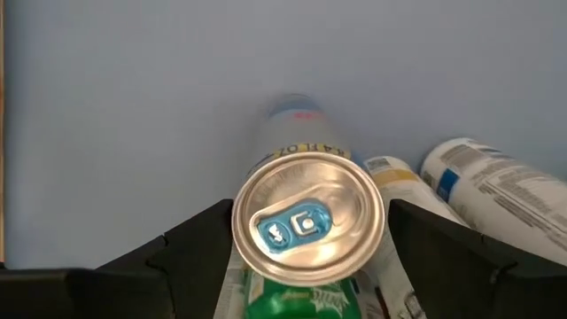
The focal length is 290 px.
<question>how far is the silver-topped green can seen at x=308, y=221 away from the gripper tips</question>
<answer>0.5 in</answer>
